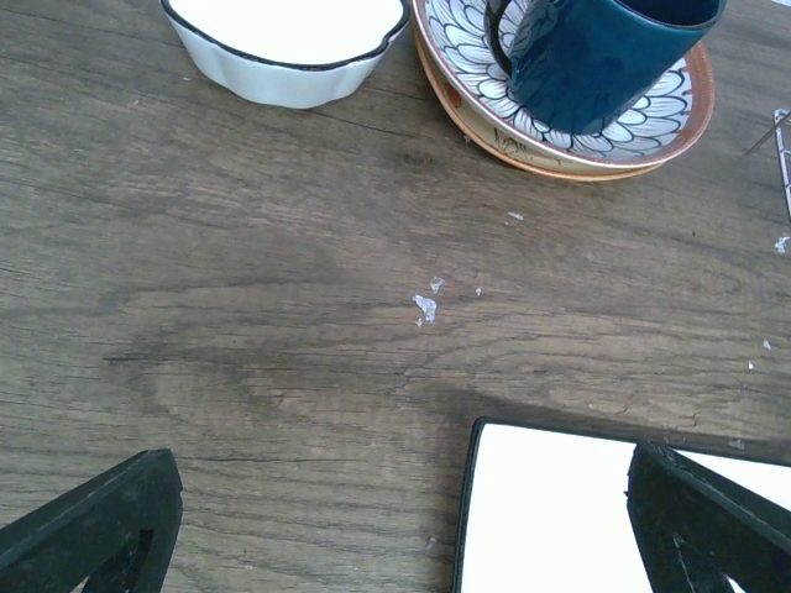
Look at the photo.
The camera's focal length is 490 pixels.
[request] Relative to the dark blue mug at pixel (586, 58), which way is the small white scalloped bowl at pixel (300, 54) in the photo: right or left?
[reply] left
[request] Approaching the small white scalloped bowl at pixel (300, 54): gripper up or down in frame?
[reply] up
